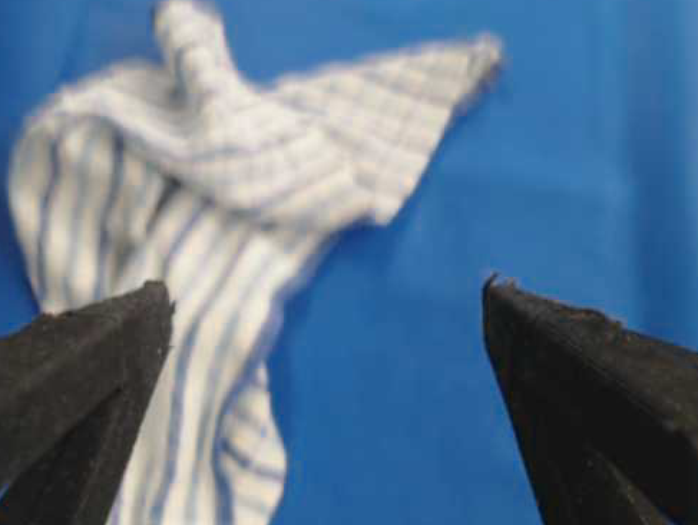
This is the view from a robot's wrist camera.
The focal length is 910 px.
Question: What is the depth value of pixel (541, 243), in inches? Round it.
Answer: 16

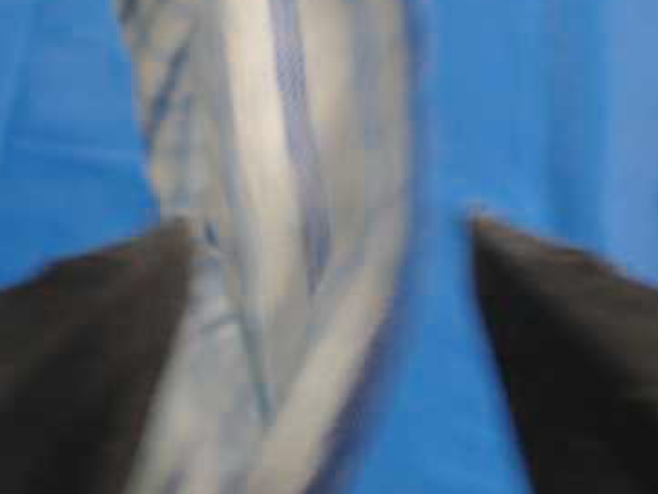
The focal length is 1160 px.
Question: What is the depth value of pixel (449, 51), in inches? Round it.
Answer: 24

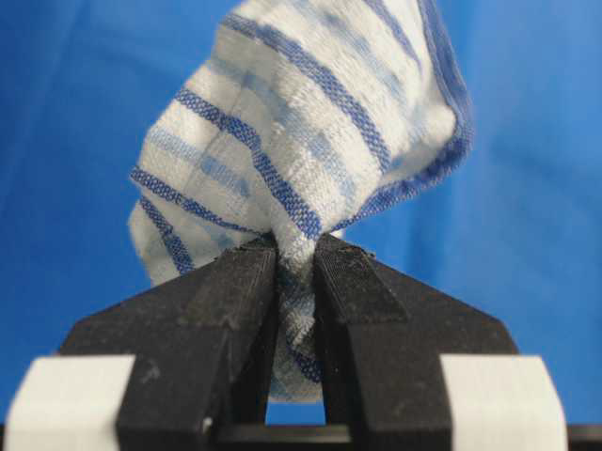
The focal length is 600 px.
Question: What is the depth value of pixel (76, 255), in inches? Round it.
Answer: 16

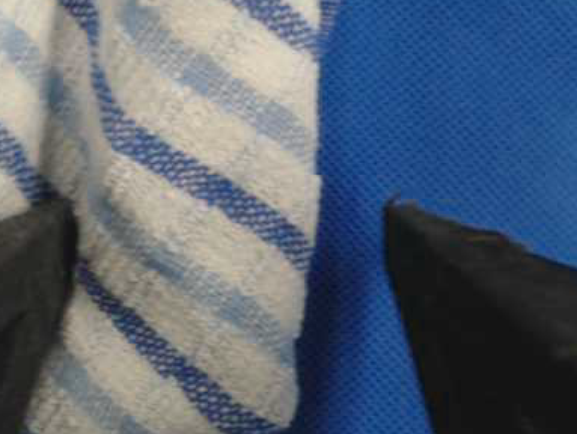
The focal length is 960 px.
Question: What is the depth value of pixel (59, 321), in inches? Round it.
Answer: 6

